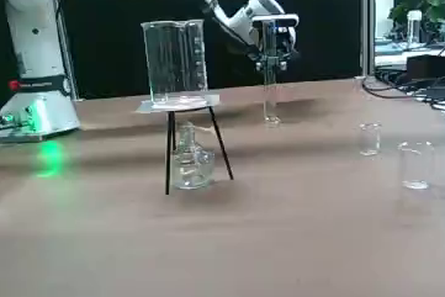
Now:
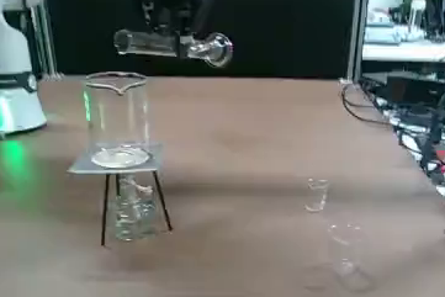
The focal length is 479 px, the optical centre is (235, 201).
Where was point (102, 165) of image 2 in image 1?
[164, 108]
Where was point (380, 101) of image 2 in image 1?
[400, 87]
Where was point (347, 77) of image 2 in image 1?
[362, 72]
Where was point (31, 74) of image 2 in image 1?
[65, 78]
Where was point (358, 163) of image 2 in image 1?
[398, 124]
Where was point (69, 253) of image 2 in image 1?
[134, 203]
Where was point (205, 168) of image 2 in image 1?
[248, 140]
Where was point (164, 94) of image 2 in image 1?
hidden
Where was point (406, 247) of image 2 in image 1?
out of view
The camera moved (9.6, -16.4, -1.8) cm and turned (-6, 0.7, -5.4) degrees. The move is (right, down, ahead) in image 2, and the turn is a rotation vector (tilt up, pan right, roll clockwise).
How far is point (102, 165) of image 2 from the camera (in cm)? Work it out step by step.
Same point in image 1: (164, 108)
Lens distortion: small
With the camera's turn undone = (164, 108) rotated by (6, -0.7, 5.4) degrees = (168, 48)
Disparity in y = 48 − 165 = -117 px
Pixels from centre = 48 − 201 = -153 px
Depth = (focal length × move down − pixels from centre × move ahead) ÷ disparity = (479 × (-16.4) − (-153) × (-1.8)) ÷ (-117) = (-7855.6 − 275.4) ÷ (-117) = -8131 ÷ (-117) = 69.5 cm
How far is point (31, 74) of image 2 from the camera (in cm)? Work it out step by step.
Same point in image 1: (65, 78)
Lens distortion: small
With the camera's turn undone = (65, 78) rotated by (6, -0.7, 5.4) degrees = (68, 6)
Disparity in y = 6 − 74 = -68 px
Pixels from centre = 6 − 201 = -195 px
Depth = (focal length × move down − pixels from centre × move ahead) ÷ disparity = (479 × (-16.4) − (-195) × (-1.8)) ÷ (-68) = (-7855.6 − 351) ÷ (-68) = -8206.6 ÷ (-68) = 120.7 cm
